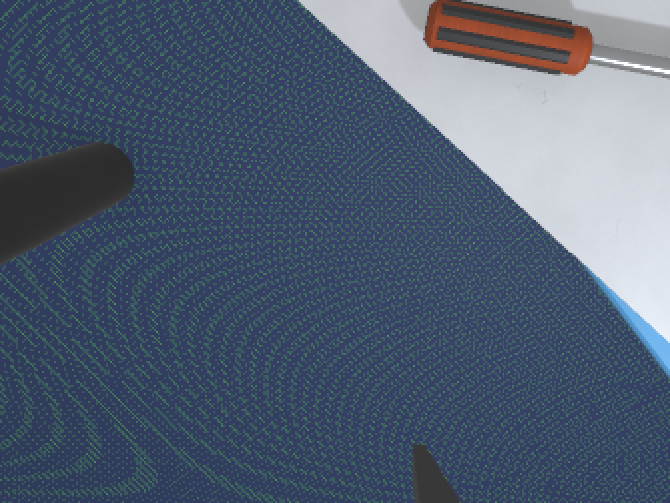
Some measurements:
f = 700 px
### Is the surface at (585, 282) at a shallower depth than the screwdriver at pixel (541, 42)?
no

### What is the distance between the camera and the surface at (2, 280) (inches)?
42 inches

### Give me the range from the camera to the surface at (403, 64). Answer in inches.
13 inches

### Which one is more distant from the lens: the surface at (100, 174) or the surface at (635, 242)?
the surface at (100, 174)

### What's the as-the-crow-flies distance from the surface at (585, 282) to the screwdriver at pixel (541, 42) (inches)?
30 inches

### From where this photo was taken, how far away is the surface at (294, 260) (inches)?
40 inches

